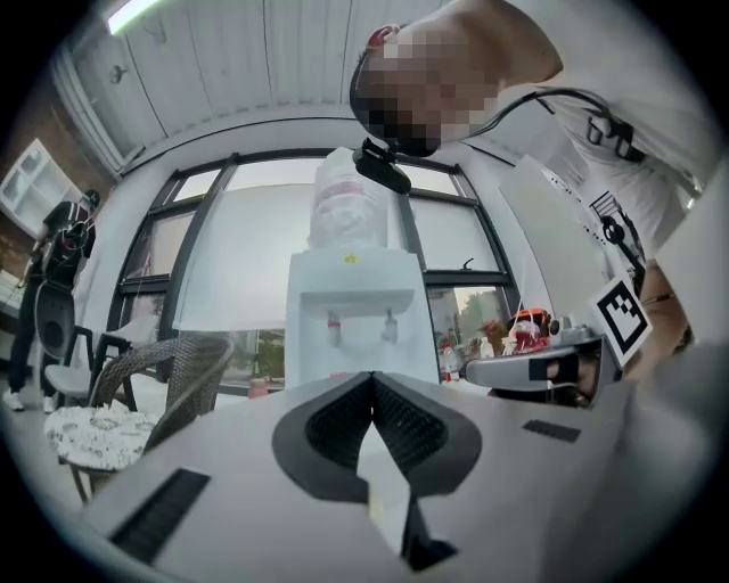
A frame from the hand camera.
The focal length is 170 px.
Distance from camera to the dispenser: does it exceed 20 centimetres?
Yes
From this vantage point, how far off is the spot at (472, 181)? Give it in cm.
Approximately 157 centimetres
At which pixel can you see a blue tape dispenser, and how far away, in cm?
No blue tape dispenser in this image
